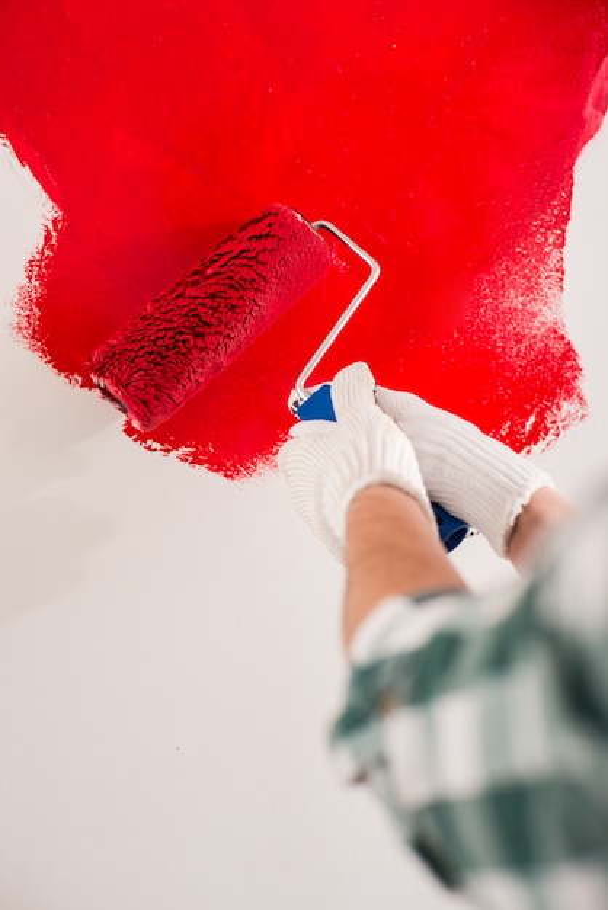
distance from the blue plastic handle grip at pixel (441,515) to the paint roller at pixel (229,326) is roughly 22.4 cm
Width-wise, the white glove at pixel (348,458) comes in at 11.8 cm.
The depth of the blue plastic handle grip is 96.8 cm.
